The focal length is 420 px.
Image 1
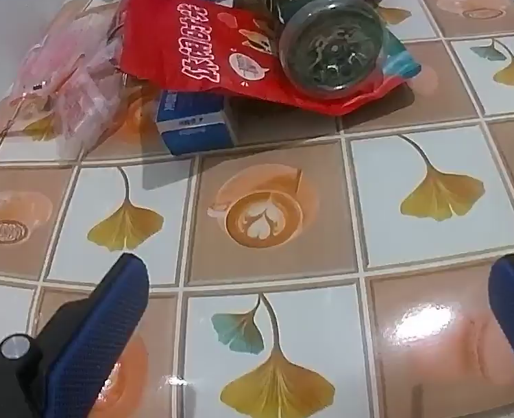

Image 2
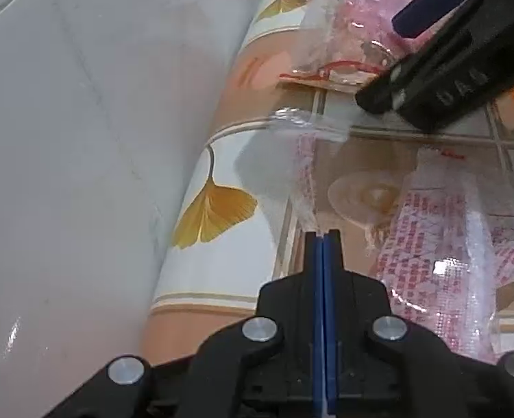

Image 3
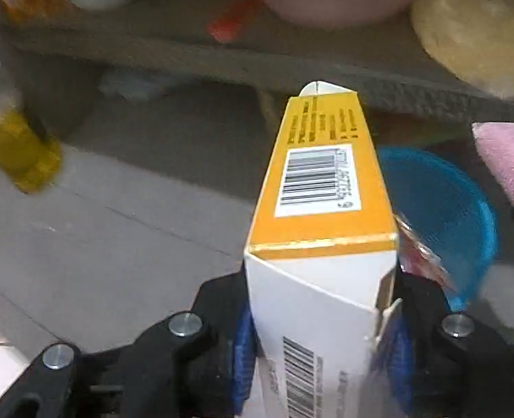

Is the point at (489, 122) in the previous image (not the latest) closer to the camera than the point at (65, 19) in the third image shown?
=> Yes
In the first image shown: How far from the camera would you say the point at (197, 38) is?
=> Around 27.0 centimeters
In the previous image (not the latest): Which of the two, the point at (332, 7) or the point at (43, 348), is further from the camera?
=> The point at (332, 7)
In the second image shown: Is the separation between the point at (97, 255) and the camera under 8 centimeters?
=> No
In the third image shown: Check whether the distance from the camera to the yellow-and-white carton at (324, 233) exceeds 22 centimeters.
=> No
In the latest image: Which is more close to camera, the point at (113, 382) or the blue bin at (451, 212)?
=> The point at (113, 382)
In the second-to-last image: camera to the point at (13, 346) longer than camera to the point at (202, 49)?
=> No
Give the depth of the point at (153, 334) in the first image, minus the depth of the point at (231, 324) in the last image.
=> 12.5 centimeters
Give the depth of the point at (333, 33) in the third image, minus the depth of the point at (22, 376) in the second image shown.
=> 36.5 centimeters
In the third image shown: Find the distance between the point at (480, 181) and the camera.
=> Around 69.1 centimeters
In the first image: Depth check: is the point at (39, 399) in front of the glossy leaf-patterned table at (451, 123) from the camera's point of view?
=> Yes
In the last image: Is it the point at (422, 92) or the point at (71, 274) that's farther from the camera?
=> The point at (71, 274)
